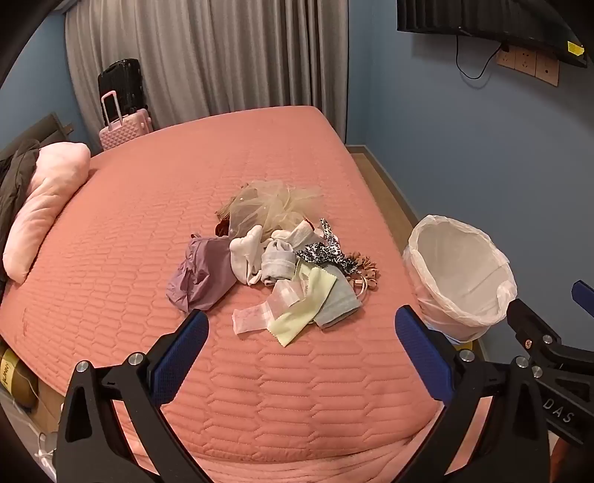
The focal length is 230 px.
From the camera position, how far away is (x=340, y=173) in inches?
21.76

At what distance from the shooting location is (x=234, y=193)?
508mm

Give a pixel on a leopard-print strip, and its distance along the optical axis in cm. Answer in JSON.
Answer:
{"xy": [323, 253], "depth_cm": 32.3}

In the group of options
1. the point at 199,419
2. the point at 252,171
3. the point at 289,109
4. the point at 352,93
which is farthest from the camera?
the point at 352,93

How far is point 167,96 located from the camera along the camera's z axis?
126.2 centimetres

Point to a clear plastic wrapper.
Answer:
(256,314)

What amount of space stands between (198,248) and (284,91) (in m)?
1.514

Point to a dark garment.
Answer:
(14, 185)

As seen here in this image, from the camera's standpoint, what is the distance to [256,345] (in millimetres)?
271

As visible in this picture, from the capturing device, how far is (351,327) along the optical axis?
0.284 metres

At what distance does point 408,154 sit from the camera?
1083mm

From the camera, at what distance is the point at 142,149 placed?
88.2 centimetres

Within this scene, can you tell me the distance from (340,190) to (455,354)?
0.466m

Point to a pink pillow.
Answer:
(48, 207)

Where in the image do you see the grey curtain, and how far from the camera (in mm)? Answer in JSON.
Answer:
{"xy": [208, 55], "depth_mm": 1096}

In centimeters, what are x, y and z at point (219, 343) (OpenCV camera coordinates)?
(-11.0, 13.6, 27.2)

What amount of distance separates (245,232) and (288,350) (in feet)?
0.635

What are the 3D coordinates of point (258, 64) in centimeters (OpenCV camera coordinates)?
(-29.9, -124.2, 121.2)

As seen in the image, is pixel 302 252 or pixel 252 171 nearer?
pixel 302 252

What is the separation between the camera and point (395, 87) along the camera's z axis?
1027 mm

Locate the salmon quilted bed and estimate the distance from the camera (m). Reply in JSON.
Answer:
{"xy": [148, 230], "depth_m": 0.437}

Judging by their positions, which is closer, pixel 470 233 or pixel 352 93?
pixel 470 233

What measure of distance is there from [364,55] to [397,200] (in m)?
1.098
